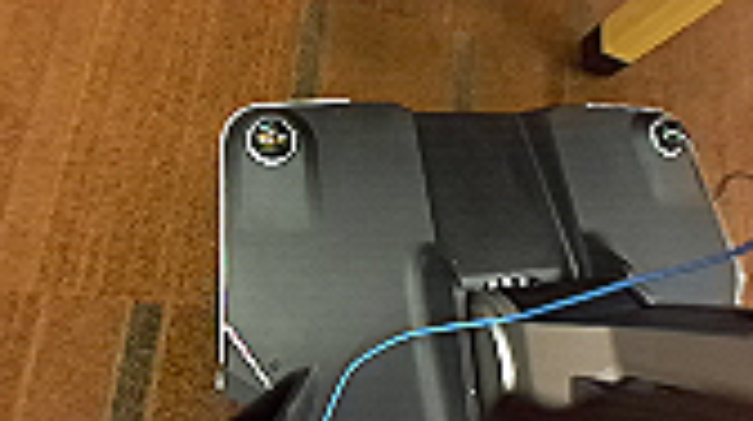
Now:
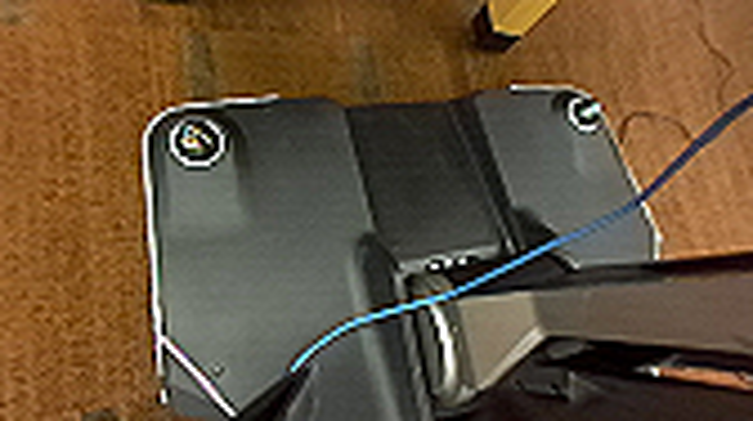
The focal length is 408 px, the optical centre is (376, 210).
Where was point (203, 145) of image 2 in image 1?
[276, 144]
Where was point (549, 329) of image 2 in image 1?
[626, 368]
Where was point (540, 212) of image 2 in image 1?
[610, 238]
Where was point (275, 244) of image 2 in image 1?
[338, 245]
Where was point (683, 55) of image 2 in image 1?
out of view
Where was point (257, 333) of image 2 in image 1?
[314, 332]
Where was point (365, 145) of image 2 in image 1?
[431, 154]
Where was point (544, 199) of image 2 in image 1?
[616, 224]
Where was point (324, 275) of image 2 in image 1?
[383, 281]
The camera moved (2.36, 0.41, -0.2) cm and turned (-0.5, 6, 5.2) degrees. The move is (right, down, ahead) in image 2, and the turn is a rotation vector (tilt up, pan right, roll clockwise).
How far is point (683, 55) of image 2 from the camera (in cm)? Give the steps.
In image 1: out of view, so can't triangulate
Depth by eye ≈ 117.8 cm
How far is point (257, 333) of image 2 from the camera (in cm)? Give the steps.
In image 1: (314, 332)
Lens distortion: small
Without the rotation = (314, 332) rotated by (0.5, -6, -5.2) degrees = (281, 338)
Disparity in x = 281 - 257 = 24 px
Pixels from centre = 281 - 376 = -95 px
Depth = (focal length × move right - pixels from centre × move ahead) / disparity = (408 × 2.36 - (-95) × (-0.2)) / 24 = (962.88 - 19) / 24 = 943.88 / 24 = 39.3 cm
